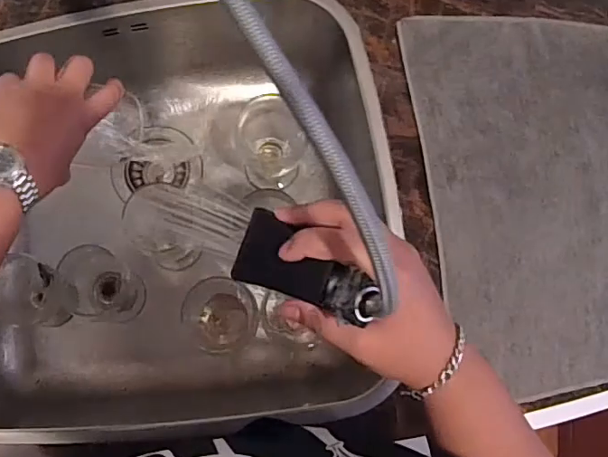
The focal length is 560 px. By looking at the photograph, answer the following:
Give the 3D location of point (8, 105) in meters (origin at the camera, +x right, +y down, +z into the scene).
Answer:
(-0.208, -0.093, 0.353)

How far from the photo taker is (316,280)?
0.323 m

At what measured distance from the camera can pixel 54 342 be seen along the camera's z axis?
1.995 ft

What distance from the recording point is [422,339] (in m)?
0.330

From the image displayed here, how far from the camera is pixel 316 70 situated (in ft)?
2.050

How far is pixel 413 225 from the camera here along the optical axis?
1.703 ft

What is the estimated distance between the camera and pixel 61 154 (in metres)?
0.380

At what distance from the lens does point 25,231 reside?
0.604 meters

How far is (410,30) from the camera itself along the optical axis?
545mm

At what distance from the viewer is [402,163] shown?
53.0 cm

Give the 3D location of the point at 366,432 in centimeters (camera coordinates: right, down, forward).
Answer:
(6.7, 18.7, 50.0)
